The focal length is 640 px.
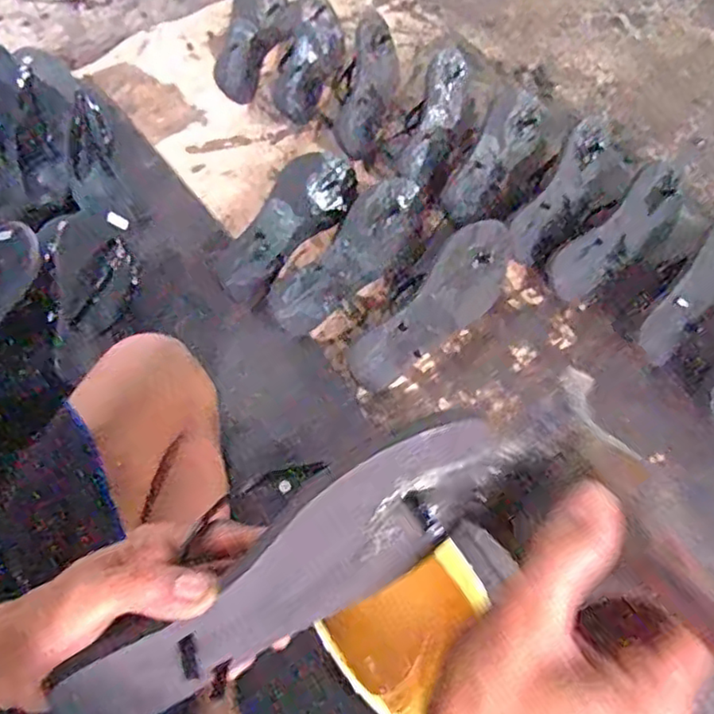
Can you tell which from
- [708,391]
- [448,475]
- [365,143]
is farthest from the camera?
[365,143]

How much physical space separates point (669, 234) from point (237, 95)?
0.628 meters

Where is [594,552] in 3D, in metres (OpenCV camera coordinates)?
(0.099, 0.082, 0.267)

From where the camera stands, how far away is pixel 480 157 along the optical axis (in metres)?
0.803

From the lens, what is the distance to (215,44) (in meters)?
0.980

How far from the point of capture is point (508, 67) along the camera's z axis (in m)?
0.974

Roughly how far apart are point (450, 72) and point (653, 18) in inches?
16.80

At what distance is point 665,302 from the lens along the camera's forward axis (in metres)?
0.694

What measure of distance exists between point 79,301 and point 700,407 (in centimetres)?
67.8

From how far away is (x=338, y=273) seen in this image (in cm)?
74.2

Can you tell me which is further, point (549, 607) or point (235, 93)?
point (235, 93)

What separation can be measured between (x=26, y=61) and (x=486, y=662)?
3.068ft

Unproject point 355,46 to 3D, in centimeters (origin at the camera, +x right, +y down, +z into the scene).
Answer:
(-0.2, -45.3, 92.9)

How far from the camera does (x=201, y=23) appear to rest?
100.2 centimetres

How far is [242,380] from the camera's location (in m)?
0.712

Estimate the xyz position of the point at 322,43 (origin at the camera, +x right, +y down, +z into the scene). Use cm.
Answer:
(-5.1, -46.0, 93.4)

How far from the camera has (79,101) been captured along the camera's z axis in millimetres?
869

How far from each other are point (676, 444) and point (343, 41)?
732 mm

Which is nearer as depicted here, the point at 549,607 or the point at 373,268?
the point at 549,607

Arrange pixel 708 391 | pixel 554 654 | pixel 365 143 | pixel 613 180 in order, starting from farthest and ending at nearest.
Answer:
1. pixel 365 143
2. pixel 613 180
3. pixel 708 391
4. pixel 554 654

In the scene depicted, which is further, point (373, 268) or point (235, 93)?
point (235, 93)

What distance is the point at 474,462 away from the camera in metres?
0.304

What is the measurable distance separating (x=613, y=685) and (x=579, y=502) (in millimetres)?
72
